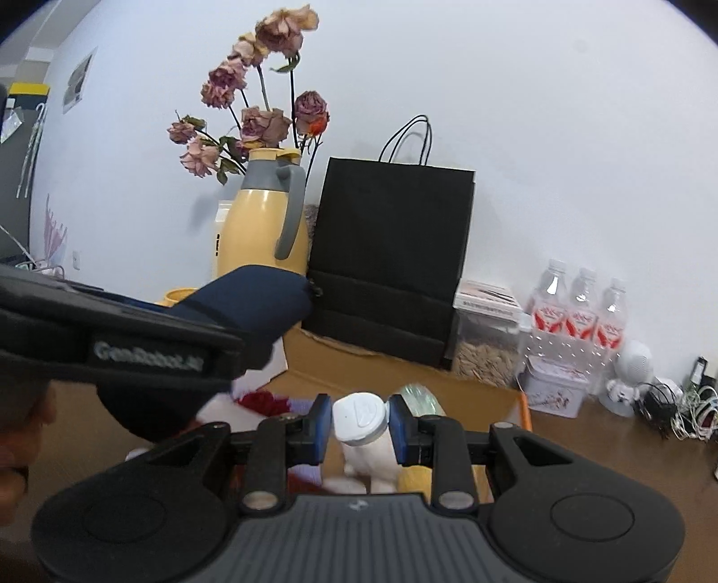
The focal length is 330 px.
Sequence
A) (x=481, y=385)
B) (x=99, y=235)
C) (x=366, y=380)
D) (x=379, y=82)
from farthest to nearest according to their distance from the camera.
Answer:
(x=99, y=235)
(x=379, y=82)
(x=366, y=380)
(x=481, y=385)

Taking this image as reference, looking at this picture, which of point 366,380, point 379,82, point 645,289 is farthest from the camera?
point 379,82

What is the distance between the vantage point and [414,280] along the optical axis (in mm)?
509

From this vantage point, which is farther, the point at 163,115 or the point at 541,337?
the point at 163,115

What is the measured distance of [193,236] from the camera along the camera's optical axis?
806 mm

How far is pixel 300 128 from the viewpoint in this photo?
17.83 inches

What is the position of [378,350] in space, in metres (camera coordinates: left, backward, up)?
(-0.031, -0.552, -0.045)

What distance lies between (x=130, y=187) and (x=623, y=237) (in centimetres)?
137.9

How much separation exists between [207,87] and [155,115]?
55.8cm

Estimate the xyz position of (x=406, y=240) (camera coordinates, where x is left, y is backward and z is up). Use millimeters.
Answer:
(-72, -503, 129)

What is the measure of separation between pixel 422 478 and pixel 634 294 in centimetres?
56.0

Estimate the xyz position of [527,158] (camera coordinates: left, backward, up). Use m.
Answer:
(-0.302, -0.493, 0.298)

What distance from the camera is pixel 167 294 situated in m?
0.492

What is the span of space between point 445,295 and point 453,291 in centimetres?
1.3

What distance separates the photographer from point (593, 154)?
1.446 ft

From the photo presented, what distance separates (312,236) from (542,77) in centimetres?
55.2

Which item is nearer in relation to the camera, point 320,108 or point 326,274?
point 320,108

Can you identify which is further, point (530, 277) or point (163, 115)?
point (163, 115)

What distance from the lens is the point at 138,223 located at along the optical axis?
0.891 metres

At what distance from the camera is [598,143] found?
43.0 cm

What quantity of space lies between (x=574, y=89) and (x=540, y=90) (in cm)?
7.3

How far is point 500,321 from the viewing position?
0.439m

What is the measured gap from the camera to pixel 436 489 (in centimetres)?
6.0
